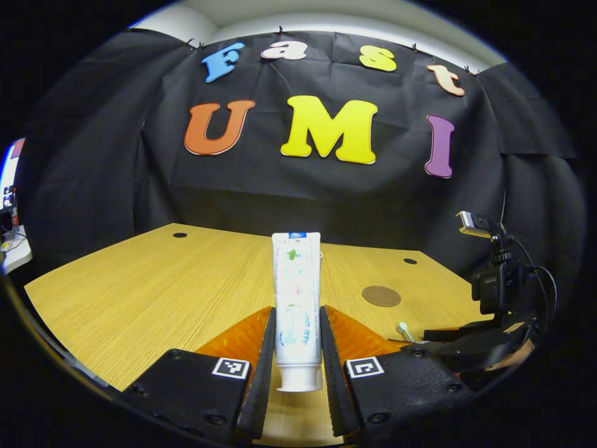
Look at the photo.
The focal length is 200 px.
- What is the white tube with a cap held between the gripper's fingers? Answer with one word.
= Toothpaste
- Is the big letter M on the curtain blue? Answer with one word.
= Yellow
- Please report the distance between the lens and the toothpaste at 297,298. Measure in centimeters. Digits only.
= 12.7
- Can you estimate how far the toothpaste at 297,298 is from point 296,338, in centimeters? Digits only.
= 3.1
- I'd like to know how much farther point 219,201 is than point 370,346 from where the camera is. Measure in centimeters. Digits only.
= 59.8
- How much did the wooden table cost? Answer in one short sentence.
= I can't tell the table's price from a photo.
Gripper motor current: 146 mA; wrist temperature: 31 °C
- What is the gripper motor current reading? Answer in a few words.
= 146 mA
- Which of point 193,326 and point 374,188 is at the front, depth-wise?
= point 193,326
